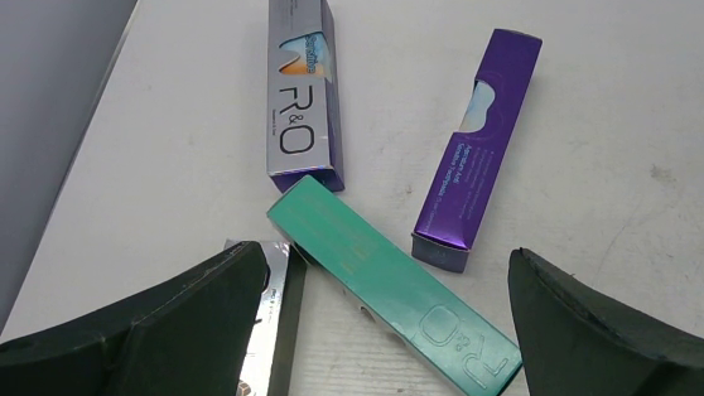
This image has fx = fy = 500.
**Someone wants to drag the silver carton seen at (305, 87) to the purple carton seen at (480, 151). Do they drag it right or left in the picture?**
Right

**The teal carton seen at (393, 297) won't move. To reach it, does the silver carton seen at (305, 87) go up or down in the image?**
Down

**Which vertical direction in the frame gets the purple carton seen at (480, 151) over to the silver carton seen at (305, 87)?**
Up

**Picture the gripper moving 95 millimeters forward the way it points: would its fingertips end up past the teal carton seen at (393, 297)? Reply YES or NO.**
YES

